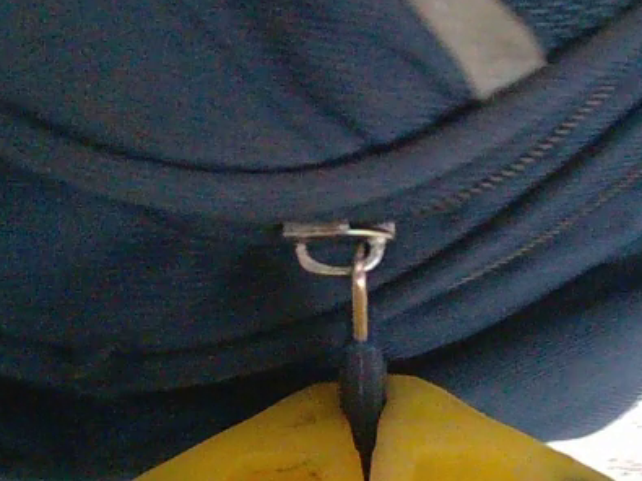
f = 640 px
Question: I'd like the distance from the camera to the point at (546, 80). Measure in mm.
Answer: 85mm

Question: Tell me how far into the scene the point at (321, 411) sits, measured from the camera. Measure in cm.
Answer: 8.4cm

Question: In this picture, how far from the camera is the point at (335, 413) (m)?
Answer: 0.083m

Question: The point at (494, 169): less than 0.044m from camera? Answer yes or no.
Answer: No

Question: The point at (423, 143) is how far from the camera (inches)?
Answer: 3.3in

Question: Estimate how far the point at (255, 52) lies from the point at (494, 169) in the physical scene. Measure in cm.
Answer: 3.8cm

